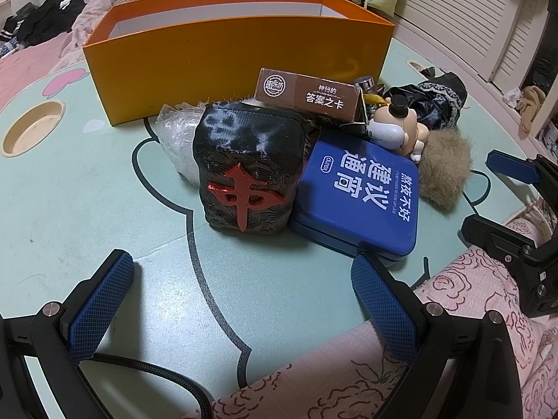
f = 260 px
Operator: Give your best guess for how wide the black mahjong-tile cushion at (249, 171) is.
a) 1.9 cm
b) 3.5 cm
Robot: b) 3.5 cm
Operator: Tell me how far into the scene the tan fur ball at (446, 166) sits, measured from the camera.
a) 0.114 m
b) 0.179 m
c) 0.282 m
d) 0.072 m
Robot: a) 0.114 m
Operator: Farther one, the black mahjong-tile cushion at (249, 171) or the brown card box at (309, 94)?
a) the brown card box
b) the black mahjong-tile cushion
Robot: a) the brown card box
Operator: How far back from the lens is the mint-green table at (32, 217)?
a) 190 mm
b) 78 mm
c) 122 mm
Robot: c) 122 mm
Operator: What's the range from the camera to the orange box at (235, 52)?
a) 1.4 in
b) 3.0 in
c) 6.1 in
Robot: c) 6.1 in
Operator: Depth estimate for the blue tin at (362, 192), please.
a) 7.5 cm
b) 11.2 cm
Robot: b) 11.2 cm
